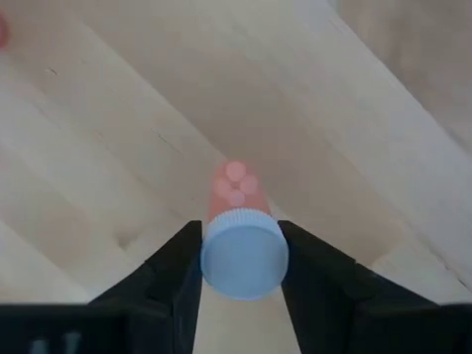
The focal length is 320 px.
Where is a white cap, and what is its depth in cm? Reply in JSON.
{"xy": [246, 249], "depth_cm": 8.2}
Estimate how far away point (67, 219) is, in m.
0.214
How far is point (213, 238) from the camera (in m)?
0.081
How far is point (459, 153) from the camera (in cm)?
16.6
